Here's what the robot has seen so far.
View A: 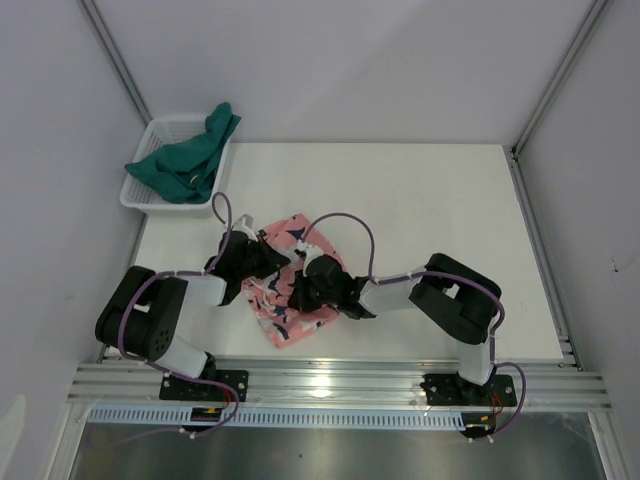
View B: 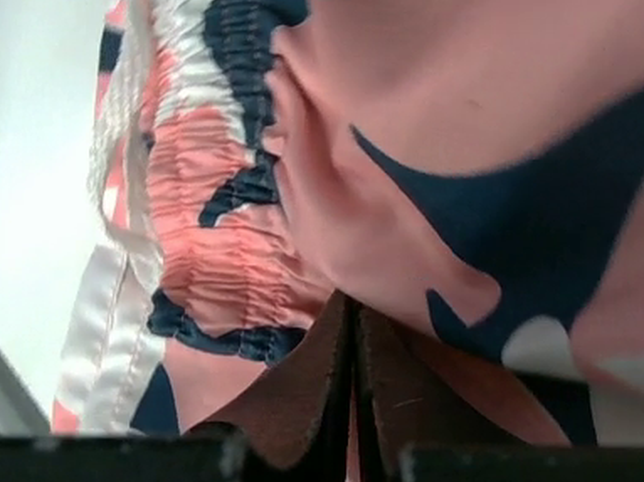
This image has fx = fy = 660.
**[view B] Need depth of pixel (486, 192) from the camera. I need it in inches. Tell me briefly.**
I'd say 5.0 inches.

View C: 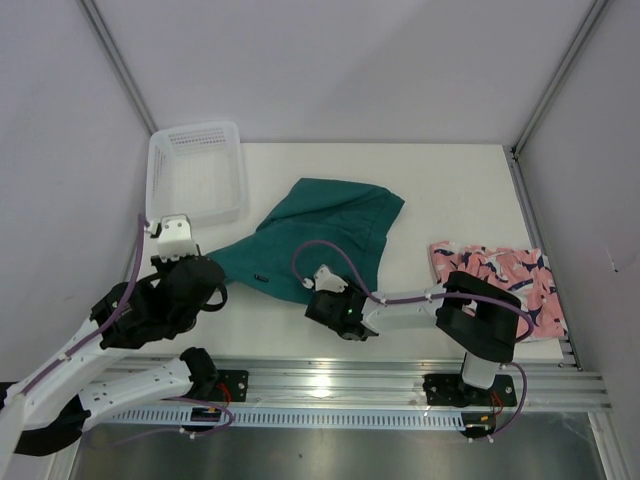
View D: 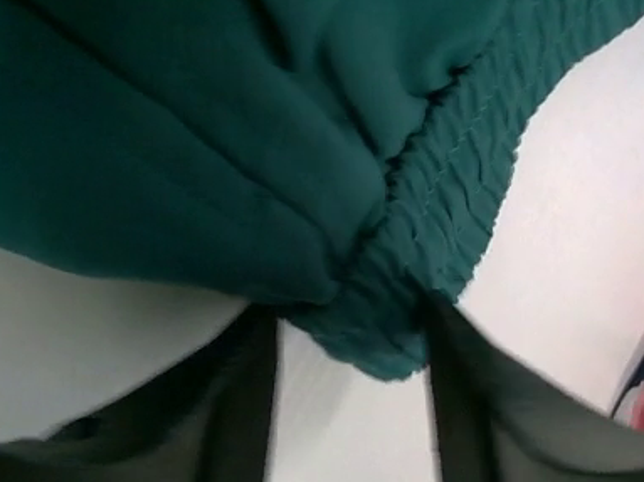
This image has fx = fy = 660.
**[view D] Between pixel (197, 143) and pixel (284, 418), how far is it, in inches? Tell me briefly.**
Roughly 3.2 inches.

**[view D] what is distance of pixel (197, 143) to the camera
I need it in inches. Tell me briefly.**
Maybe 4.9 inches.

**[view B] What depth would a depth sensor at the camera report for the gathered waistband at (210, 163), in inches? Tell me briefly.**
Looks like 6.5 inches.

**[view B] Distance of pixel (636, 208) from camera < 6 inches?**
Yes

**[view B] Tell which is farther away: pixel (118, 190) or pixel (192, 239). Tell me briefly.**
That's pixel (118, 190).

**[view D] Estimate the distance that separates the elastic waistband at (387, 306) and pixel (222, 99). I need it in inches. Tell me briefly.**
Estimated: 2.3 inches.

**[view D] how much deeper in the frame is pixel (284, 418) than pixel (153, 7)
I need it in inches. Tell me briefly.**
My estimate is 2.2 inches.

